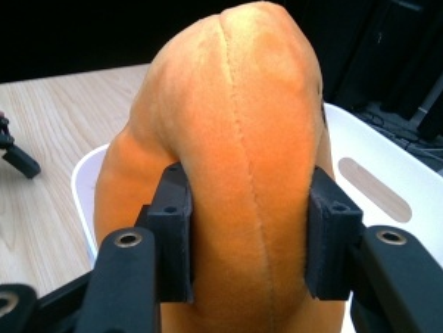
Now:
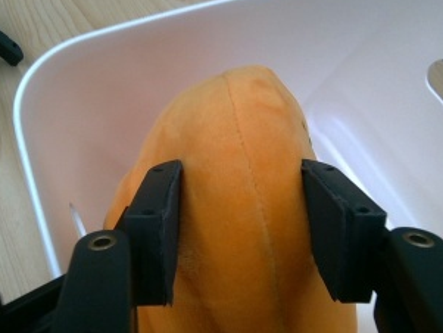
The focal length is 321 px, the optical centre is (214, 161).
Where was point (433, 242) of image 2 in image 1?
on the gripper
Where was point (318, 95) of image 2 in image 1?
hidden
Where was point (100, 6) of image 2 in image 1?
[100, 135]
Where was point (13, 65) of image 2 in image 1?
[30, 178]
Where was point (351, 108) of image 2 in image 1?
hidden
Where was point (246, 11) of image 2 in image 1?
hidden
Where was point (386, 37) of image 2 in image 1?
hidden
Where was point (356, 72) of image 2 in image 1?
hidden
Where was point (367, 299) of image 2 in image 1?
on the gripper
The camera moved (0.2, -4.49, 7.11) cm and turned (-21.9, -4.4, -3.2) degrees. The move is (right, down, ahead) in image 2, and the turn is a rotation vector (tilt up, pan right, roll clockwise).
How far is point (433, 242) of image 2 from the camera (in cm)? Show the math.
Same point in image 1: it moves with the camera, so can't triangulate
Estimated depth ≈ 6.5 cm
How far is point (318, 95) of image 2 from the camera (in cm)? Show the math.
Same point in image 1: hidden, so can't triangulate
Estimated depth ≈ 28.0 cm
